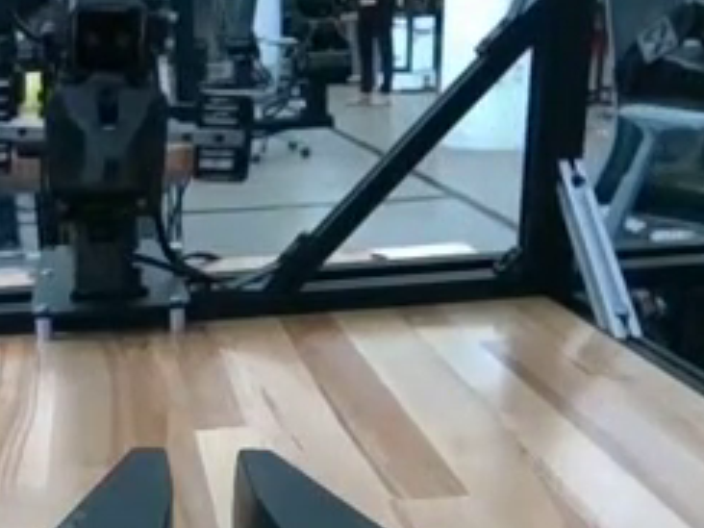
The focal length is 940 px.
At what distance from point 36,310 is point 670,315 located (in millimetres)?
547

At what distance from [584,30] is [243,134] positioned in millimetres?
336

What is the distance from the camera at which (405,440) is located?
1.889ft

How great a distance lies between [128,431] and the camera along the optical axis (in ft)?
1.877

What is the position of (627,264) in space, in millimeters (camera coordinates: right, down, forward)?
(230, 2, 885)

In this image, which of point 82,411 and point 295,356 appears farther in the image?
point 295,356

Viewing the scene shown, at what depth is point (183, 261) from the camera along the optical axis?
793mm

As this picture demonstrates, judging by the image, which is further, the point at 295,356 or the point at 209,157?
the point at 295,356

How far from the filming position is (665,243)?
3.048ft

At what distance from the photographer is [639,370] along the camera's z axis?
69.8 centimetres

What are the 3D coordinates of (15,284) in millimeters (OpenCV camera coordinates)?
(-304, 17, 814)

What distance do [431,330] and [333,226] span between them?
0.119 metres

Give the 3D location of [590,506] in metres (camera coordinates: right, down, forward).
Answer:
(0.119, 0.125, 0.510)

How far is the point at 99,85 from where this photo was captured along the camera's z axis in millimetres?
627

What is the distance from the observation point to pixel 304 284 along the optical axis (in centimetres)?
81.7

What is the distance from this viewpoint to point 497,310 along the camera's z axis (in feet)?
2.701

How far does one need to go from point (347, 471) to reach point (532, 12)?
427mm

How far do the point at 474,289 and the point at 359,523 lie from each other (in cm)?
76.7

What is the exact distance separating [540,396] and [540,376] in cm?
3.6

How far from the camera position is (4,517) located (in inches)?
18.22
